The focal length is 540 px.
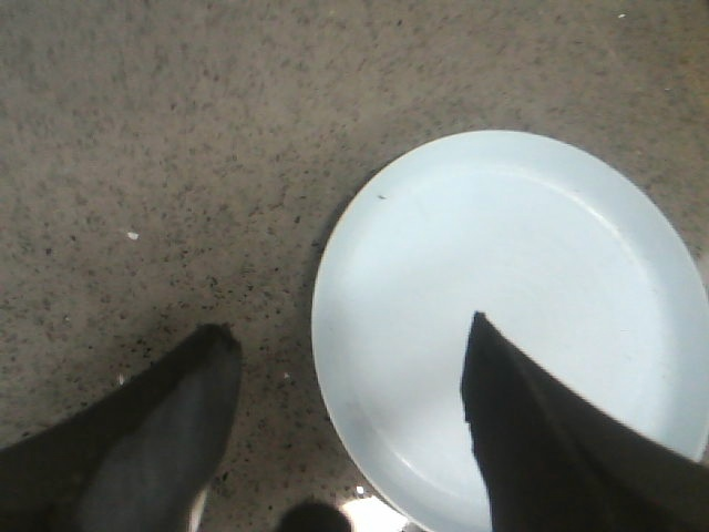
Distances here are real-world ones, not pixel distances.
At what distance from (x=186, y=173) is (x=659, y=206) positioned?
0.239 metres

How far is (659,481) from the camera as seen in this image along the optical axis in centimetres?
6.6

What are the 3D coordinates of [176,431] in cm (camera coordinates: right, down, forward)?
(-2.9, 3.1, 8.9)

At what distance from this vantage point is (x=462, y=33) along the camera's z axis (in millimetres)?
294

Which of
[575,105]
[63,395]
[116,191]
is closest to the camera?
[63,395]

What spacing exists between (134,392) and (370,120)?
0.203 meters

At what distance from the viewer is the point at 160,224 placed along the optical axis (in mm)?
231

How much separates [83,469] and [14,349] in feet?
0.557

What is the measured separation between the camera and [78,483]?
0.064 m

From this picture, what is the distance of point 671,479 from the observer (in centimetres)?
6.7

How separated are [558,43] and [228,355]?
273 millimetres

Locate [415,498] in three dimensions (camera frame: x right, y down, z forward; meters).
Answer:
(0.023, 0.098, 0.210)

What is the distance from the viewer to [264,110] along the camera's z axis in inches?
10.08

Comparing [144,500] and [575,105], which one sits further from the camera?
[575,105]

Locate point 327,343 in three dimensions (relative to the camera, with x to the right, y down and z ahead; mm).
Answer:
(-11, 41, 217)

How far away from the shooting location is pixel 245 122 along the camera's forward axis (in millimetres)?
252

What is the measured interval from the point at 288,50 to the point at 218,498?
0.201 meters

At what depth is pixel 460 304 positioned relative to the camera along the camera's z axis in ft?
0.800

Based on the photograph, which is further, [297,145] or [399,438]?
[297,145]

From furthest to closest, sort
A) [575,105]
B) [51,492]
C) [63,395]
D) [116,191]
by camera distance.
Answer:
1. [575,105]
2. [116,191]
3. [63,395]
4. [51,492]

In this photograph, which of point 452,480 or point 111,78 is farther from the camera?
point 111,78

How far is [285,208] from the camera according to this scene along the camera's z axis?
0.244 metres

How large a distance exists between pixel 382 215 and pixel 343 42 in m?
0.097
